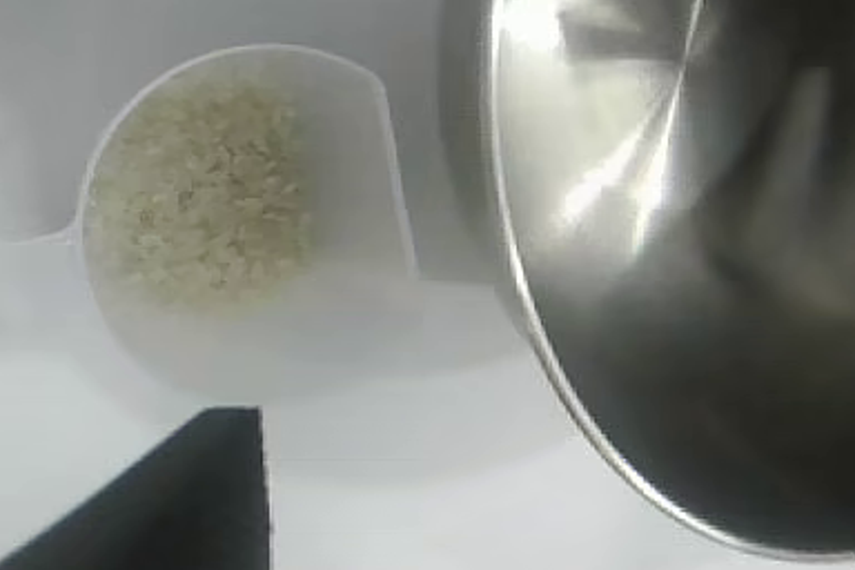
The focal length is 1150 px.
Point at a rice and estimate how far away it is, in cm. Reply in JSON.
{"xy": [197, 212], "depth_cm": 29.6}
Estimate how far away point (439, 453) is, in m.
0.340
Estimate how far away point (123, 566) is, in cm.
8.8
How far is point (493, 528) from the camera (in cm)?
35.1
